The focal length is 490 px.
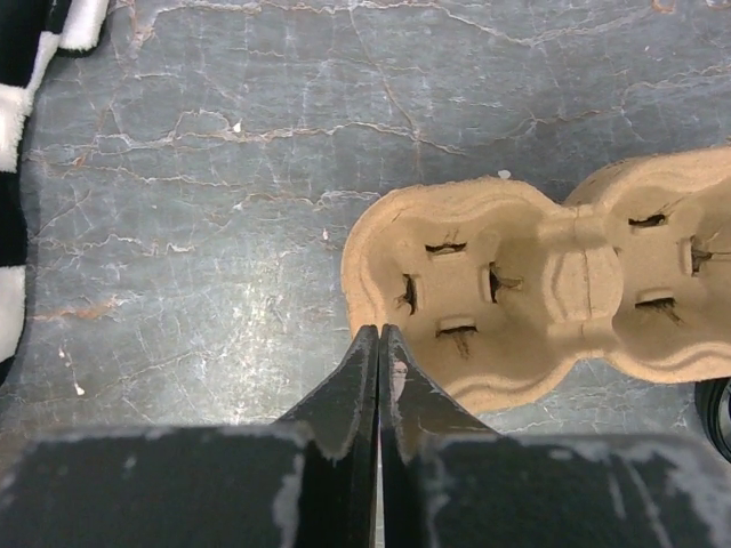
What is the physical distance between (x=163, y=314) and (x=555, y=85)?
10.58 inches

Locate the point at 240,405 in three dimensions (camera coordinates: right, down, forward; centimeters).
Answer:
(-7.7, 8.1, 30.7)

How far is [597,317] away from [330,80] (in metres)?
0.193

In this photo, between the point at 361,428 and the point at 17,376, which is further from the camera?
the point at 17,376

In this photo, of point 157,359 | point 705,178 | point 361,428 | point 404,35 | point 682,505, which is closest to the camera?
point 682,505

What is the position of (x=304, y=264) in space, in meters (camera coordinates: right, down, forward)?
(-0.036, -0.006, 0.297)

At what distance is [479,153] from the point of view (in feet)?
0.944

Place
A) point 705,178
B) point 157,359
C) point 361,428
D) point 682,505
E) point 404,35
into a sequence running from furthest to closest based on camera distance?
point 157,359 > point 404,35 > point 705,178 > point 361,428 > point 682,505

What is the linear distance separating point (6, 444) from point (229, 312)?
16.3 cm

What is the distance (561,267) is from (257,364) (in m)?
0.185

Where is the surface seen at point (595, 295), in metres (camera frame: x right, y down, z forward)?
(0.104, 0.009, 0.218)

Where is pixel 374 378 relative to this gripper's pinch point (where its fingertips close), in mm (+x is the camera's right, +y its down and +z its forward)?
(-3, 3, -45)

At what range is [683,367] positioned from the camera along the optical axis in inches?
8.69

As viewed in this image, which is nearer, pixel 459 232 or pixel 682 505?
pixel 682 505

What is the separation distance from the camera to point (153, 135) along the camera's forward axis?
0.289 metres

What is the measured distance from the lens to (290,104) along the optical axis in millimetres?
286

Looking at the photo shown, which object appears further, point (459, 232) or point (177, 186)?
point (177, 186)

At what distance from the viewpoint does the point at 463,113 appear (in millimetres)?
285

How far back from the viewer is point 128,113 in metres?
0.288

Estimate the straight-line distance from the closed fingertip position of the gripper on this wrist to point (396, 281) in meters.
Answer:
0.099

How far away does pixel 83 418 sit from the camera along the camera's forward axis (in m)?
0.309

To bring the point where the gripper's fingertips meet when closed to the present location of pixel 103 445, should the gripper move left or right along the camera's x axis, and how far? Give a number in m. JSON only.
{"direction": "left", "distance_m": 0.022}

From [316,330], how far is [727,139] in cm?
27.0

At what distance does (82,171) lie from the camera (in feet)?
0.958

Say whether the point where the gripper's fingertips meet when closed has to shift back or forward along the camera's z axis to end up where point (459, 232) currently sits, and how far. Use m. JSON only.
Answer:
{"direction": "forward", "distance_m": 0.085}

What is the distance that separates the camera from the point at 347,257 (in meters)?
0.216

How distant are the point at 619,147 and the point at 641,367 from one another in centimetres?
13.7
